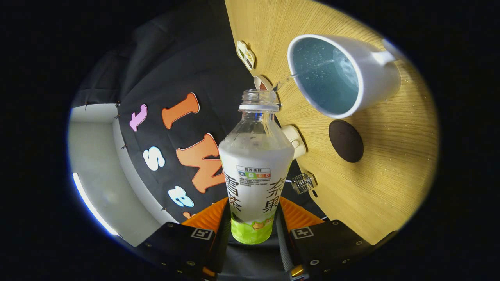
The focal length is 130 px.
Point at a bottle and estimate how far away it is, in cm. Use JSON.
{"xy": [256, 148], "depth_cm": 7.9}
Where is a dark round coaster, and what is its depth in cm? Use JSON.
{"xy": [346, 139], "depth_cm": 21.5}
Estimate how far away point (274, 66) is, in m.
0.325
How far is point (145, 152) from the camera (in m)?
0.721
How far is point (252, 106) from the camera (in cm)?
8.4
